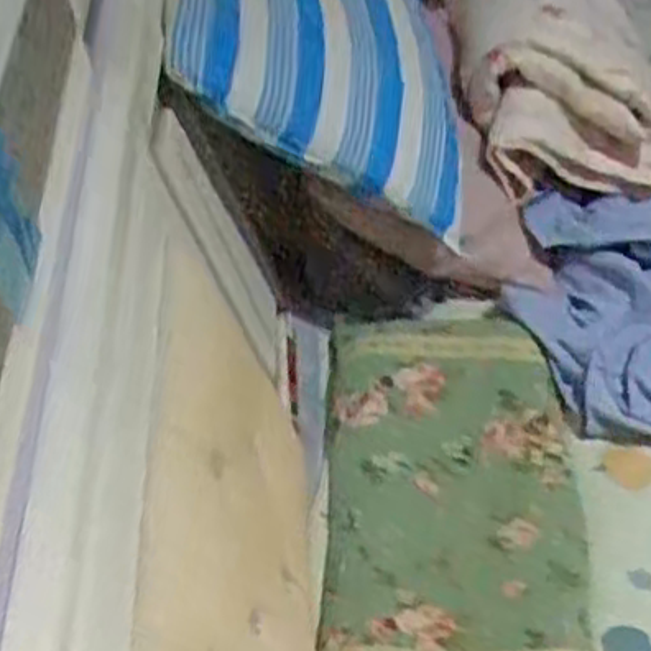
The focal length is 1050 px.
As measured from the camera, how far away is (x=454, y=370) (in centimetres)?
117.0

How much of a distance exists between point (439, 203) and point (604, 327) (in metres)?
0.239

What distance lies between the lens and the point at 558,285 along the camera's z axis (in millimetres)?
1255

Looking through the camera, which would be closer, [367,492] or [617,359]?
[367,492]

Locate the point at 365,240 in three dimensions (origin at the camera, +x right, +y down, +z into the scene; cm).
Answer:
(4.6, -9.3, 119.5)

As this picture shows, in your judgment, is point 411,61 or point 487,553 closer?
point 487,553

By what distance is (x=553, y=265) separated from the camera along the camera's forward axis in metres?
1.269

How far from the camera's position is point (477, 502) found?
3.463 ft

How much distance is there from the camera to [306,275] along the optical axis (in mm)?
1235

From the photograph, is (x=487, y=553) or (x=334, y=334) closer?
(x=487, y=553)

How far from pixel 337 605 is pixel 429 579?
94 mm

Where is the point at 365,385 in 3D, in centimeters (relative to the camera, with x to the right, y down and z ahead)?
(4.6, 6.8, 118.5)

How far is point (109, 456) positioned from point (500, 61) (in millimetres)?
821

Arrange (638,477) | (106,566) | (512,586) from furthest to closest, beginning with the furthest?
(638,477) → (512,586) → (106,566)

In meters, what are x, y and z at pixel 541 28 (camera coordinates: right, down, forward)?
(0.257, -0.348, 1.275)

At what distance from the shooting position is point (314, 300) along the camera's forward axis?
125.7cm

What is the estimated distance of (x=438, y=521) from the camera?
3.393 feet

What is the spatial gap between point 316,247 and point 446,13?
0.458 m

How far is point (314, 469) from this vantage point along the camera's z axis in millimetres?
1102

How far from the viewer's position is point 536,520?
3.417ft

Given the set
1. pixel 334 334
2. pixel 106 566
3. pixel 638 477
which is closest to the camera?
pixel 106 566

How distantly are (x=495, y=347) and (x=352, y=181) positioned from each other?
0.823ft

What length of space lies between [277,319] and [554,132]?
0.402m
